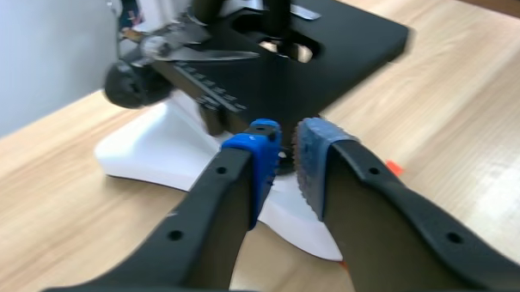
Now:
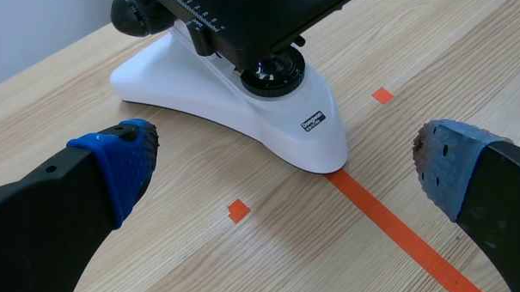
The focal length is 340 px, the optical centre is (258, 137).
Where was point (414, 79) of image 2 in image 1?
[422, 151]
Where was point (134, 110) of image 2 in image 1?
[120, 186]
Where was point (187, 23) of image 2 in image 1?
[198, 100]
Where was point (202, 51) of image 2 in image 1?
[212, 131]
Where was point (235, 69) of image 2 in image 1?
hidden
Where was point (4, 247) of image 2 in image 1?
on the gripper
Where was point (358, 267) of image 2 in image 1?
out of view
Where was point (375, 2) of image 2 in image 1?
hidden
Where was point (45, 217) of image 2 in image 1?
on the gripper
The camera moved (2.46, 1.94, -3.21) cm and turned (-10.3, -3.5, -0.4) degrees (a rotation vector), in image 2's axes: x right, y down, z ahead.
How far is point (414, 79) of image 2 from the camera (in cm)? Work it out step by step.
In image 1: (422, 151)
Lens distortion: small
Corrected for the turn = (422, 151) rotated by (10.3, 3.5, 0.4) degrees = (450, 90)
Parallax in x = 450 - 414 = 36 px
Pixels from centre = 450 - 258 = 192 px
Depth = (focal length * move right - pixels from centre * move ahead) / parallax = (340 * 2.46 - 192 * (-3.21)) / 36 = (836.4 - (-616.32)) / 36 = 1452.72 / 36 = 40.4 cm
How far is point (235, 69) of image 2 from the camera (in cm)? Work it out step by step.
In image 1: hidden, so can't triangulate
Estimated depth ~ 33.8 cm
